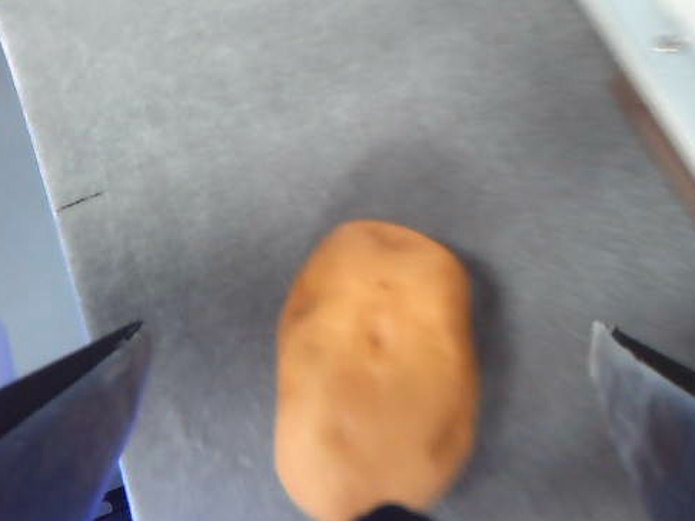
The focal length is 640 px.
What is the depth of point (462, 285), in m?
0.20
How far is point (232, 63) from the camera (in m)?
0.28
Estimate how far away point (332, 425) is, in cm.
17.6
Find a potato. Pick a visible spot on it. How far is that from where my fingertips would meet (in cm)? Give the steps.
Where the fingertips would meet: at (383, 338), depth ≈ 13.4 cm
Potato: at (376, 365), depth ≈ 17.8 cm
Forward = object depth - fingertip depth = 17.8 - 13.4 = 4.4 cm
Right of the fingertips ≈ -0.2 cm
Down from the fingertips ≈ 1.6 cm
Total distance = sqrt(forward^2 + right^2 + down^2) = sqrt(4.4^2 + (-0.2)^2 + 1.6^2) = 4.7 cm
